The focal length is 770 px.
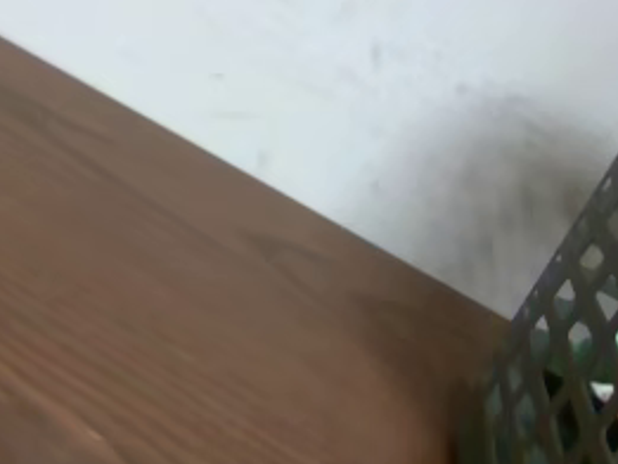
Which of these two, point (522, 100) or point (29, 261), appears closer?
point (29, 261)

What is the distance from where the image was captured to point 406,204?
0.637 m

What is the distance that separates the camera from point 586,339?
1.180 feet

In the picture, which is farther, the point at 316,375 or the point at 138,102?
the point at 138,102

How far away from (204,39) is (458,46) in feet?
0.628

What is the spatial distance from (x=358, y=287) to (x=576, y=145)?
195 mm

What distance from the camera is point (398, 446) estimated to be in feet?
1.431

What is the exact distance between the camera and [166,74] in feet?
2.027

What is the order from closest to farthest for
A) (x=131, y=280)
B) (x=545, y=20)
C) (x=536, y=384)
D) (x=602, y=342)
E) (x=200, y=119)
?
(x=602, y=342) < (x=536, y=384) < (x=131, y=280) < (x=545, y=20) < (x=200, y=119)

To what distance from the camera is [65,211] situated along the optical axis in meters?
0.454

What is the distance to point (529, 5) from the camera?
0.569 meters

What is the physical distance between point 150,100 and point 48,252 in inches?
9.76

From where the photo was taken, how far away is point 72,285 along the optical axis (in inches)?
15.75

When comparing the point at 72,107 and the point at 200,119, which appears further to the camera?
the point at 200,119

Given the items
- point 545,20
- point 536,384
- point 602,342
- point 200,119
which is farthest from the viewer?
point 200,119

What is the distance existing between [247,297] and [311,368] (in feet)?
0.204

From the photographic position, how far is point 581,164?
0.609 meters

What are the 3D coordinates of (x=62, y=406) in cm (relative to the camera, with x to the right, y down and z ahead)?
(-10.9, 7.7, 32.8)

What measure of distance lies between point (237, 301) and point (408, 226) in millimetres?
216

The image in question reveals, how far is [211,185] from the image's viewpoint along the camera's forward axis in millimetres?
586

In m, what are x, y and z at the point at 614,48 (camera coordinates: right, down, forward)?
(0.211, -0.129, 0.575)

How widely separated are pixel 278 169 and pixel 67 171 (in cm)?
19.5

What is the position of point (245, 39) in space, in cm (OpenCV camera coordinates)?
(-5.1, -15.0, 59.9)
